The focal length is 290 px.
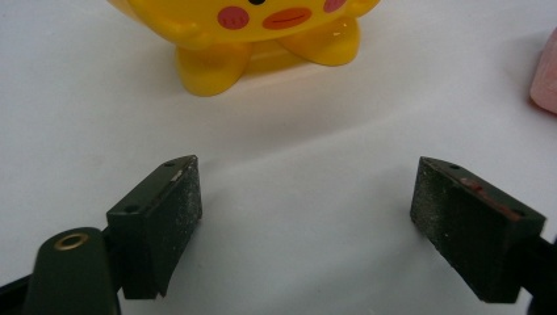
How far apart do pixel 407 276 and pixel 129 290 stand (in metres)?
0.09

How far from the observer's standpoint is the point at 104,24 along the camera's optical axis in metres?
0.15

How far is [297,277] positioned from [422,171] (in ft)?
0.17

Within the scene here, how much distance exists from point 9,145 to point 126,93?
0.167ft

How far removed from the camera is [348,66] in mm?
139

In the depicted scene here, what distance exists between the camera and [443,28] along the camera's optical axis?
151 millimetres

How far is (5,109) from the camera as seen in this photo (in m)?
0.13

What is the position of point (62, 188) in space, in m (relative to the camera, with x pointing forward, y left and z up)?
(0.111, 0.085, -0.012)

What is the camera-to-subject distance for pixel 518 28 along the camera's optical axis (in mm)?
151

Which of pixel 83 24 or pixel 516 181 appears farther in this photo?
pixel 83 24

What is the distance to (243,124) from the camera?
12.4 centimetres

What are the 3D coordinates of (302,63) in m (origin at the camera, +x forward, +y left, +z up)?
(0.141, -0.012, 0.047)

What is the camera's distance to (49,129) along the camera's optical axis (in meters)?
0.12

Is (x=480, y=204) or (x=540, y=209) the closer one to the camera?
(x=480, y=204)

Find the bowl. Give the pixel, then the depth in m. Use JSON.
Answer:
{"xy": [260, 37], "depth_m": 0.104}

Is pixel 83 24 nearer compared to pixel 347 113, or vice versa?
pixel 347 113

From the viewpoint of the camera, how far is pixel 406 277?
9.6cm

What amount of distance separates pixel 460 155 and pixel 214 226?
10.2 cm
